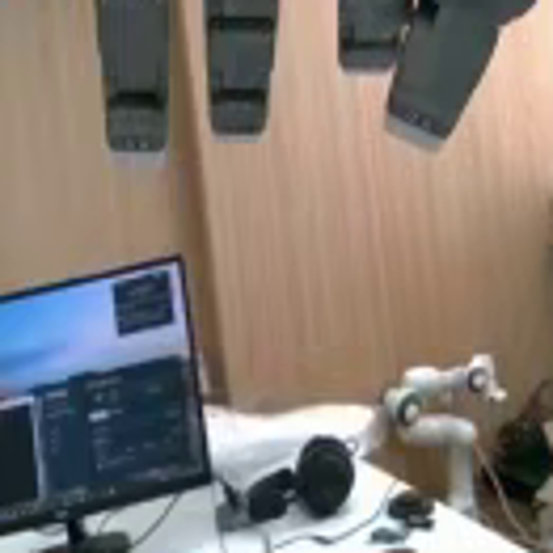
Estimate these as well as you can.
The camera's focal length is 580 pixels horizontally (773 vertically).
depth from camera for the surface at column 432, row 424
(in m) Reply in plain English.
From the lens, the surface at column 432, row 424 is about 2.723 m away.
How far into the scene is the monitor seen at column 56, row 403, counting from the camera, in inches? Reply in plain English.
Seen from the camera, the monitor seen at column 56, row 403 lies at a depth of 40.1 in.
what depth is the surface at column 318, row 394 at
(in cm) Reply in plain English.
The range from the camera to the surface at column 318, row 394 is 279.0 cm.
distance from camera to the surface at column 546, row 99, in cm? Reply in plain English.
Measured from the camera, the surface at column 546, row 99 is 337.4 cm away.
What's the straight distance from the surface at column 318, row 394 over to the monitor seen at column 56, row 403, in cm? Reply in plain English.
The surface at column 318, row 394 and the monitor seen at column 56, row 403 sit about 188.4 cm from each other.
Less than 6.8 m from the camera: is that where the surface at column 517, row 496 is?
Yes.
